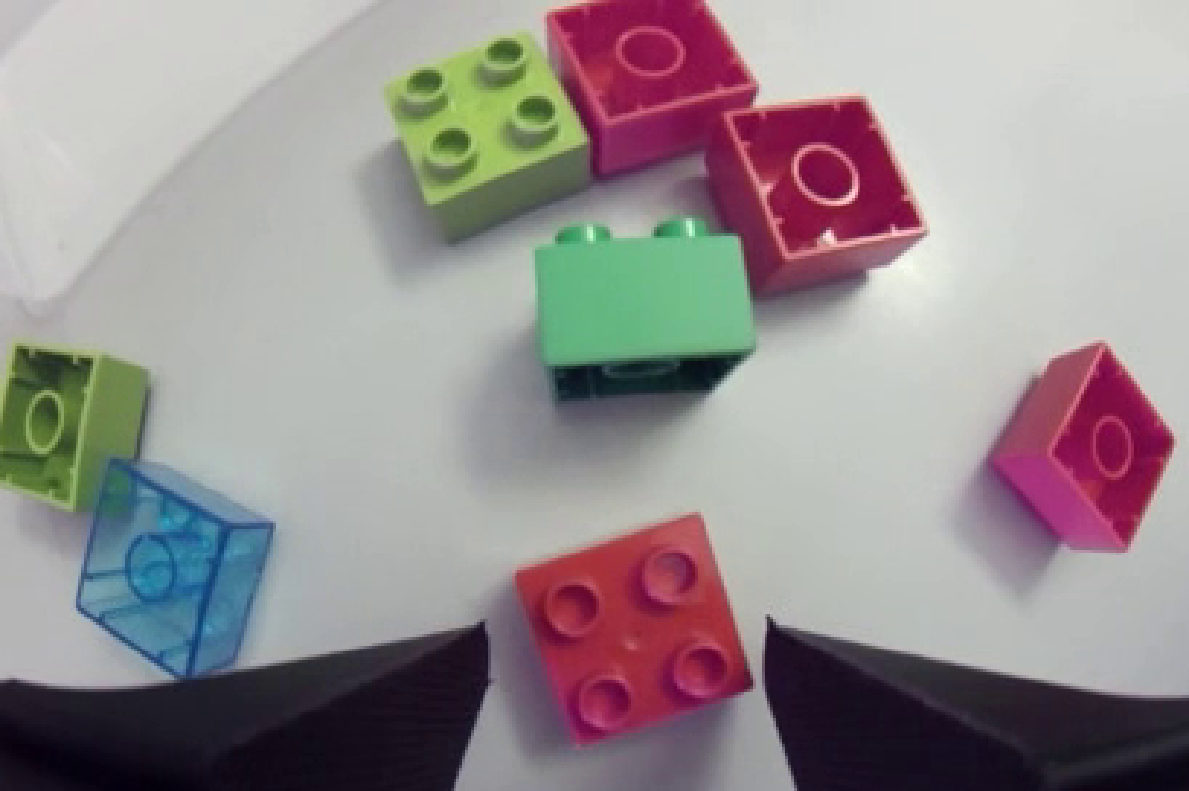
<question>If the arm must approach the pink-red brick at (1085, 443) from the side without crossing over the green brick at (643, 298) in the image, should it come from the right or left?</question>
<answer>Right</answer>
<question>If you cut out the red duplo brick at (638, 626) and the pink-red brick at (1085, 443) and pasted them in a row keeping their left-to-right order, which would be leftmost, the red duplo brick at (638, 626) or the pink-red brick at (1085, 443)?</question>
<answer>The red duplo brick</answer>
